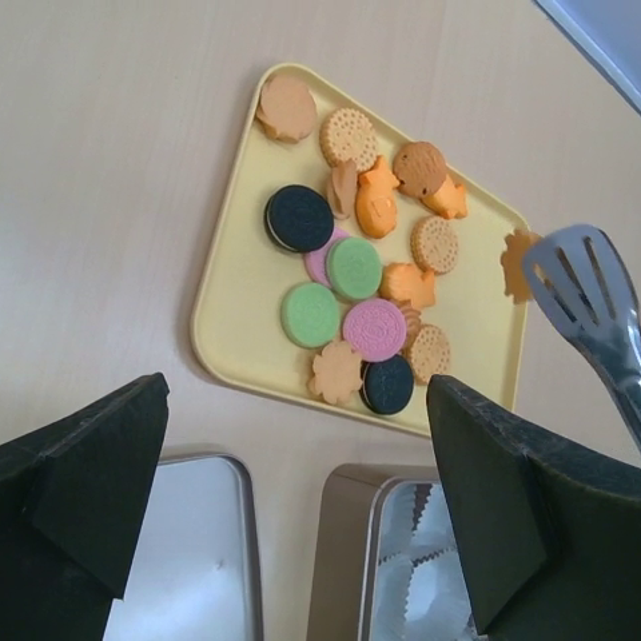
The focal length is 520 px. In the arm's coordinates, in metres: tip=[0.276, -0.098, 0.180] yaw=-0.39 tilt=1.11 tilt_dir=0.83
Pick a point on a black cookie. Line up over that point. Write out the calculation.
Black cookie: at (297, 214)
Where the gripper would land: (130, 387)
Error right in the image: about 0.098 m
Error up in the image: about 0.113 m
Image right, in the arm's axes = (cos(yaw), sin(yaw)) = (cos(-0.39), sin(-0.39)) = (0.925, -0.380)
Image up, in the arm's axes = (-sin(yaw), cos(yaw)) = (0.380, 0.925)
Move = error right * image right + error up * image up = 0.098 * (0.925, -0.380) + 0.113 * (0.380, 0.925) = (0.134, 0.067) m
Goal = tip + move = (0.276, -0.098) + (0.134, 0.067) = (0.410, -0.031) m
Length of the move = sqrt(0.134^2 + 0.067^2) = 0.150 m
Already lined up (within 0.02 m)? 0.150 >= 0.02, so no
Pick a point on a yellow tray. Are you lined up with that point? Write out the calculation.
Yellow tray: at (243, 347)
Where the gripper would land: (130, 387)
Error right in the image: about 0.070 m
Error up in the image: about 0.024 m
Image right, in the arm's axes = (cos(yaw), sin(yaw)) = (cos(-0.39), sin(-0.39)) = (0.925, -0.380)
Image up, in the arm's axes = (-sin(yaw), cos(yaw)) = (0.380, 0.925)
Move = error right * image right + error up * image up = 0.070 * (0.925, -0.380) + 0.024 * (0.380, 0.925) = (0.074, -0.004) m
Goal = tip + move = (0.276, -0.098) + (0.074, -0.004) = (0.350, -0.102) m
Length of the move = sqrt(0.074^2 + (-0.004)^2) = 0.074 m
Lined up (within 0.02 m)? 0.074 >= 0.02, so no
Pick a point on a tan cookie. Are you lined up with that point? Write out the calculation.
Tan cookie: at (285, 112)
Where the gripper would land: (130, 387)
Error right in the image: about 0.088 m
Error up in the image: about 0.179 m
Image right, in the arm's axes = (cos(yaw), sin(yaw)) = (cos(-0.39), sin(-0.39)) = (0.925, -0.380)
Image up, in the arm's axes = (-sin(yaw), cos(yaw)) = (0.380, 0.925)
Move = error right * image right + error up * image up = 0.088 * (0.925, -0.380) + 0.179 * (0.380, 0.925) = (0.149, 0.132) m
Goal = tip + move = (0.276, -0.098) + (0.149, 0.132) = (0.425, 0.034) m
Length of the move = sqrt(0.149^2 + 0.132^2) = 0.199 m
Lined up (within 0.02 m)? 0.199 >= 0.02, so no
